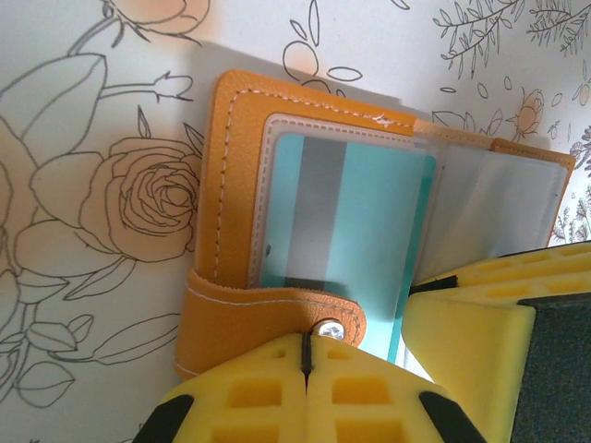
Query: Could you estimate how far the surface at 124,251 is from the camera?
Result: Approx. 0.072 m
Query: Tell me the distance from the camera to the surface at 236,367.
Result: Approx. 0.074 m
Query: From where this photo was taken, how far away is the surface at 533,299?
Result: Approx. 0.081 m
